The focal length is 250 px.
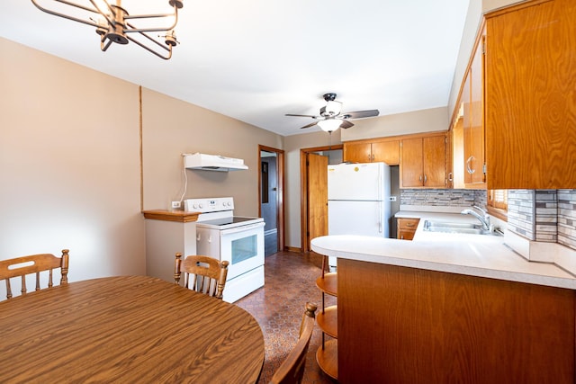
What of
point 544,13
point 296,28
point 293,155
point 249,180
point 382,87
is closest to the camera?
point 544,13

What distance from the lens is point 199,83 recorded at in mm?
2598

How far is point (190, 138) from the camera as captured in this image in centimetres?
314

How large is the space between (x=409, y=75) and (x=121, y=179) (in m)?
3.04

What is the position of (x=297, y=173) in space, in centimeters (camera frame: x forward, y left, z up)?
(485, -18, 37)

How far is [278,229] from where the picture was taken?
4910mm

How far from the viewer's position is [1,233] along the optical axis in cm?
180

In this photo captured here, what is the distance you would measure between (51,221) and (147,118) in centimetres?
130

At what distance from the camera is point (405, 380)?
4.36 ft

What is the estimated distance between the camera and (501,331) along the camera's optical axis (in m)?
1.14

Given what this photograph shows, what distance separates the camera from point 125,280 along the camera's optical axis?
58.1 inches

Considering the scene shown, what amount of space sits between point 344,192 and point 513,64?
261 centimetres

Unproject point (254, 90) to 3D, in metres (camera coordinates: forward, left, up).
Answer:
(2.77, 0.38, 1.14)

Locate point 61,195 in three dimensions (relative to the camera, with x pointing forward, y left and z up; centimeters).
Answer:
(209, 190, -3)

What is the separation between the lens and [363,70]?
2.34 meters

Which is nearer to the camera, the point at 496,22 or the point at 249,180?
the point at 496,22

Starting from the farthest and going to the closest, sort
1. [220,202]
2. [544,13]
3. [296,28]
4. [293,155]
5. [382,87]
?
[293,155] > [220,202] > [382,87] > [296,28] > [544,13]

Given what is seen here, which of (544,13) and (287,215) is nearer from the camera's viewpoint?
(544,13)

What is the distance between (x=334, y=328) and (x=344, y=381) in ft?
0.93

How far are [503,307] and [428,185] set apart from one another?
8.79 ft

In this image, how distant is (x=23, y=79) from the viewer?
6.26 ft

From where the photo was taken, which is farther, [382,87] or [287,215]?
[287,215]

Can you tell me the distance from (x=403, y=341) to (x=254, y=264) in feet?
6.64
